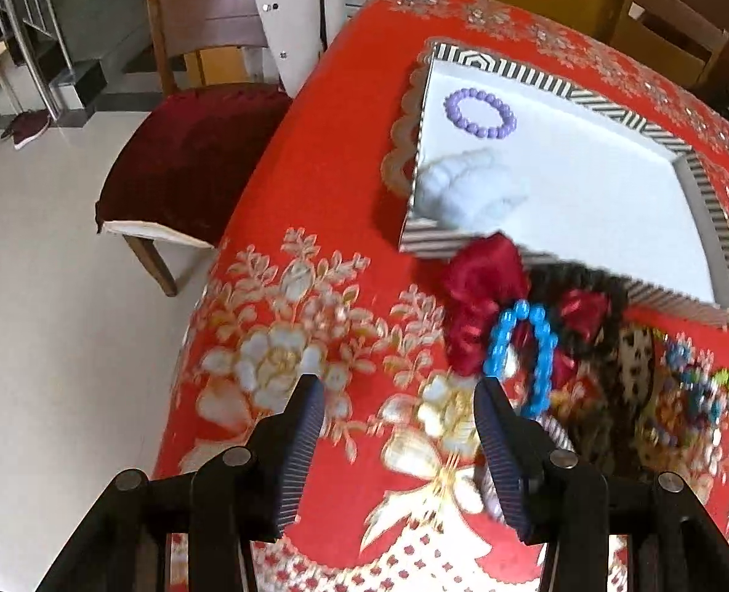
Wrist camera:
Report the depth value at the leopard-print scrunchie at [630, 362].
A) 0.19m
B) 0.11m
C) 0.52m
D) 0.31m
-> A)
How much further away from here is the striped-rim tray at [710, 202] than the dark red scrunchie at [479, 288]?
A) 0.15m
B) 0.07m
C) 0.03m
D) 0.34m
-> B)
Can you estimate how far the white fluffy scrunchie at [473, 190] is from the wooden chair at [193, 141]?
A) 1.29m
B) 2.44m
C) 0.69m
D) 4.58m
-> C)
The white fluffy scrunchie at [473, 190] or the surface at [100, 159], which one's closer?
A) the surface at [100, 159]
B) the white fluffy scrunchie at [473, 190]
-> B)
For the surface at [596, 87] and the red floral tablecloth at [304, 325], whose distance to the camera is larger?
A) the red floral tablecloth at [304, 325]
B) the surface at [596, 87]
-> B)
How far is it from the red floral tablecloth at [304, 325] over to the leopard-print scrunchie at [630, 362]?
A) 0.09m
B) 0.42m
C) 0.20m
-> C)
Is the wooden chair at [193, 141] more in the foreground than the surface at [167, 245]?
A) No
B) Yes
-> B)
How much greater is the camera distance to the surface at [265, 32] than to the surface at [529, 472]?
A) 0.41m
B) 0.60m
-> B)
